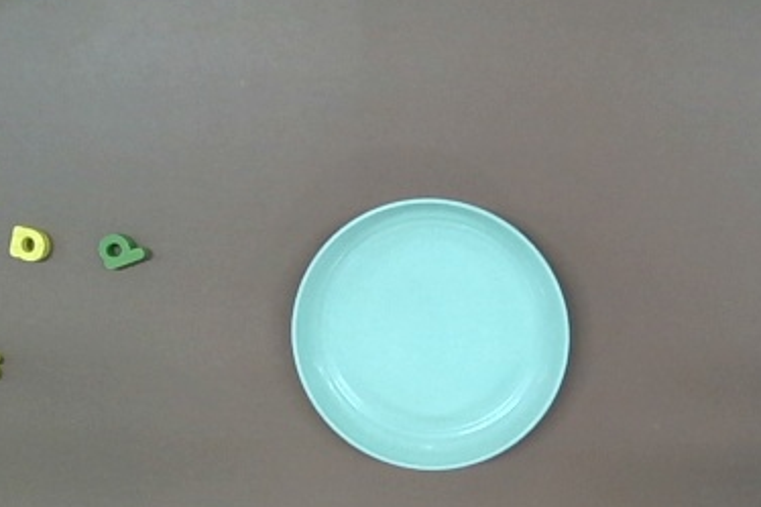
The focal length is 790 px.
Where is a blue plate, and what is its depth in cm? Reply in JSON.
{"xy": [430, 314], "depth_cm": 58.2}
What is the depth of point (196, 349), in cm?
59.9
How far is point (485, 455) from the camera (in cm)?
58.3
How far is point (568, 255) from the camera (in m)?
0.575
